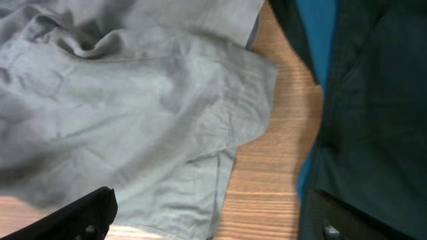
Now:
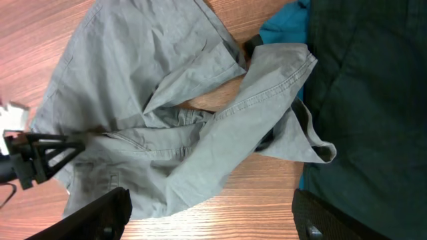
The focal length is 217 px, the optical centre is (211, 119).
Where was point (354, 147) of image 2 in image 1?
[393, 122]
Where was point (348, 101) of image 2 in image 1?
[400, 50]
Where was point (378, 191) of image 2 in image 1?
[412, 187]
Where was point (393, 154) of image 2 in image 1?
out of view
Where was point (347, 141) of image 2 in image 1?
[384, 113]
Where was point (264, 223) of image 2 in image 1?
[247, 216]
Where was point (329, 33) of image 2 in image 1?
out of view
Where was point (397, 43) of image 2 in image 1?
out of view
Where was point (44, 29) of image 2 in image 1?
out of view
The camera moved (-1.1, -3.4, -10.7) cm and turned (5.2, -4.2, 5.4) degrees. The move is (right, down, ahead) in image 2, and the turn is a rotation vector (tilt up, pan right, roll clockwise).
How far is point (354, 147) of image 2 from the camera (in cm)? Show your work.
Same point in image 1: (393, 122)
Lens distortion: small
Without the rotation = (393, 122) rotated by (-5.2, 4.2, -5.4) degrees = (423, 123)
Disparity in x = 423 - 354 = 69 px
Pixels from centre = 423 - 211 = 212 px
Depth = (focal length × move right - pixels from centre × move ahead) / disparity = (217 × (-1.1) - 212 × (-10.7)) / 69 = (-238.7 - (-2268.4)) / 69 = 2029.7 / 69 = 29.4 cm
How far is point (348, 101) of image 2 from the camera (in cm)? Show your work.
Same point in image 1: (400, 50)
Lens distortion: small
Without the rotation = (400, 50) rotated by (-5.2, 4.2, -5.4) degrees = (417, 48)
Disparity in x = 417 - 348 = 69 px
Pixels from centre = 417 - 211 = 206 px
Depth = (focal length × move right - pixels from centre × move ahead) / disparity = (217 × (-1.1) - 206 × (-10.7)) / 69 = (-238.7 - (-2204.2)) / 69 = 1965.5 / 69 = 28.5 cm
